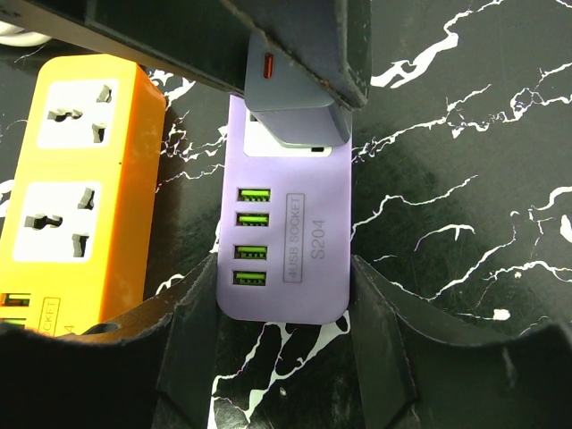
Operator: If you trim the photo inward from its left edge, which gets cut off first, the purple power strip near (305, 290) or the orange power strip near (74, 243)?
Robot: The orange power strip
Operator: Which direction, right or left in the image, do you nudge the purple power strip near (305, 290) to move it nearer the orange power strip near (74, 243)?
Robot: Left
